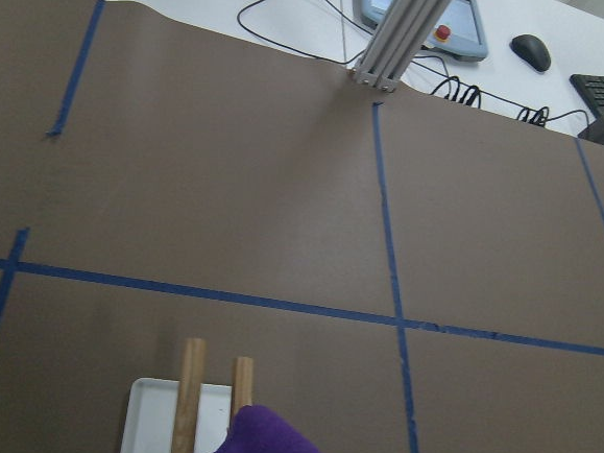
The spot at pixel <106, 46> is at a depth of 61.4 cm.
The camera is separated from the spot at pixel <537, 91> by 110.0 cm.
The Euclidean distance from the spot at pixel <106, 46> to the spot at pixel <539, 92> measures 92.0 cm.
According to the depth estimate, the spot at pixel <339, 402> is 48.2 cm from the camera.
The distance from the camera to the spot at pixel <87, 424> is 40.0 cm.
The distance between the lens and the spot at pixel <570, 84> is 117.1 cm.
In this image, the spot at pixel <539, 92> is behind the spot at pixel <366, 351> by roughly 57.9 cm.
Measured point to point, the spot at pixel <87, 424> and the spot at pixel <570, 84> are 123.3 cm apart.
